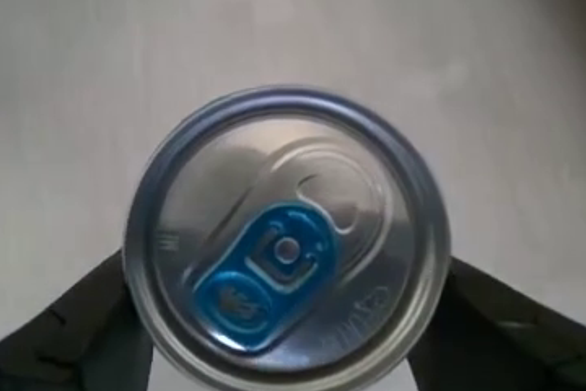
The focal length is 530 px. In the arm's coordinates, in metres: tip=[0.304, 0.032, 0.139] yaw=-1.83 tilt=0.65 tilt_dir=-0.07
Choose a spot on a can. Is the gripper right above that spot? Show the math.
Can: pixel (287, 256)
Going straight down, the gripper lands at: (278, 273)
Error right in the image ≈ 0.002 m
Error up in the image ≈ -0.001 m
Image right, in the arm's axes = (cos(yaw), sin(yaw)) = (cos(-1.83), sin(-1.83)) = (-0.256, -0.967)
Image up, in the arm's axes = (-sin(yaw), cos(yaw)) = (0.967, -0.256)
Move = error right * image right + error up * image up = 0.002 * (-0.256, -0.967) + (-0.001) * (0.967, -0.256) = (-0.001, -0.002) m
Goal = tip + move = (0.304, 0.032) + (-0.001, -0.002) = (0.303, 0.030) m
Length of the move = sqrt((-0.001)^2 + (-0.002)^2) = 0.002 m
Lined up (within 0.02 m)? 0.002 < 0.02, so yes
